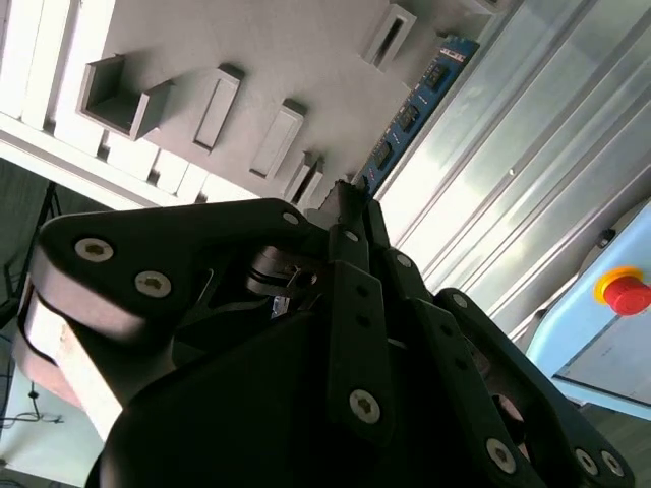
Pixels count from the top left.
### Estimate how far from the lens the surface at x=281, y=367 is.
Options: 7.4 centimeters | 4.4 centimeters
7.4 centimeters

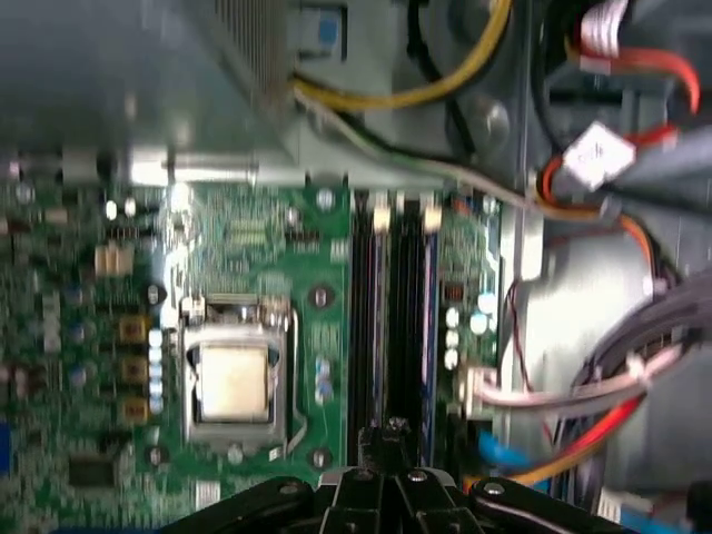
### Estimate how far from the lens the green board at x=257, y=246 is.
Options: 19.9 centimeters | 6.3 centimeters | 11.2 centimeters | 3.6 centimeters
19.9 centimeters

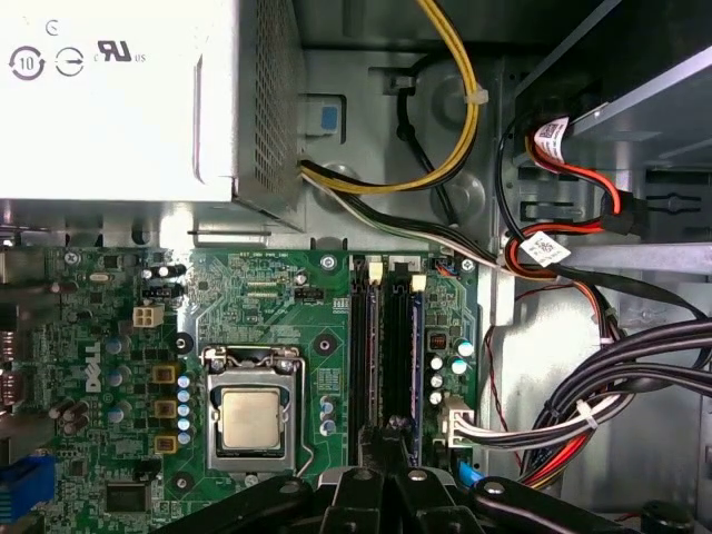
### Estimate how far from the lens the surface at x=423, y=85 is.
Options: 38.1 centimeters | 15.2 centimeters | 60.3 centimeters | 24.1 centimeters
24.1 centimeters

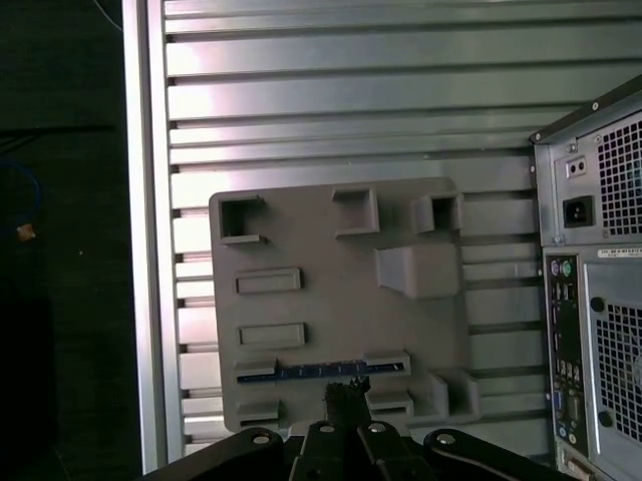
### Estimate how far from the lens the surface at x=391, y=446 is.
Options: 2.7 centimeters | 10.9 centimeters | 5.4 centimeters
10.9 centimeters

